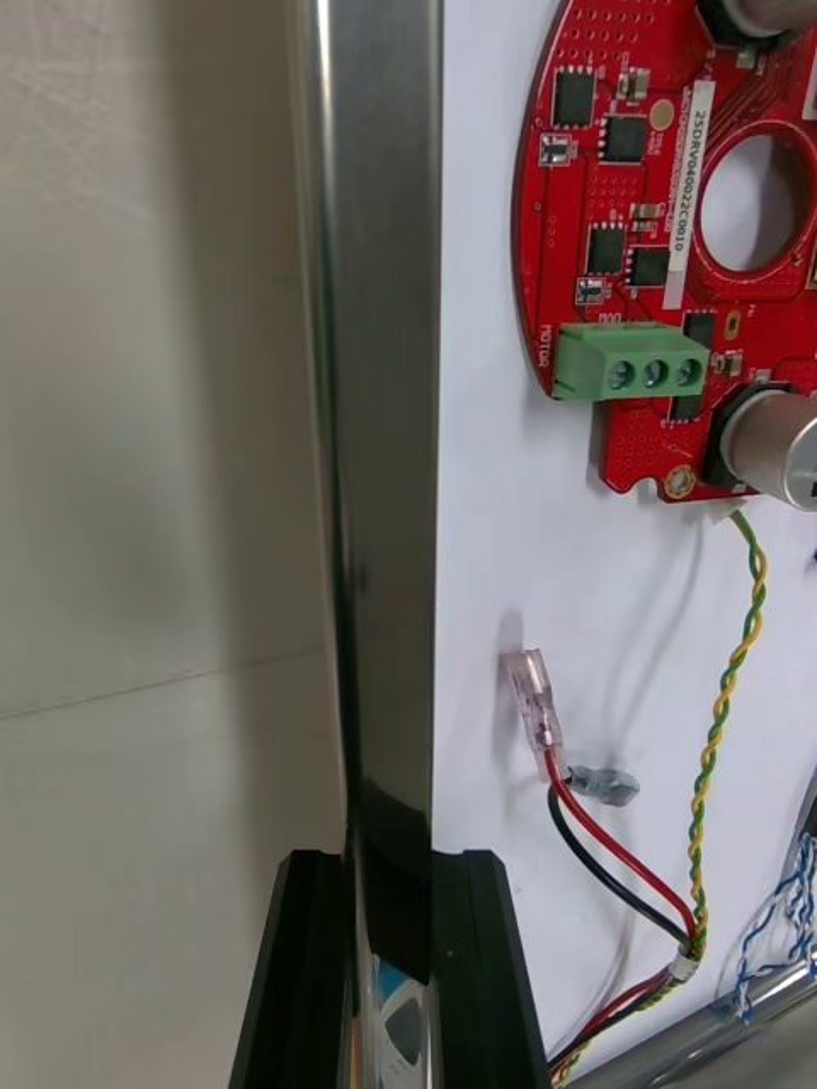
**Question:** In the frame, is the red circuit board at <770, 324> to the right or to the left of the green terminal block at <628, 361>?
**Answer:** Right

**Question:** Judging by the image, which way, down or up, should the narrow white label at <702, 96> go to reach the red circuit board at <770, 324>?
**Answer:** Down

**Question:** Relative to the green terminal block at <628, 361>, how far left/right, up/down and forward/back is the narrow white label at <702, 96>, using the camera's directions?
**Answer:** Right: 0.011 metres; up: 0.044 metres; back: 0.005 metres

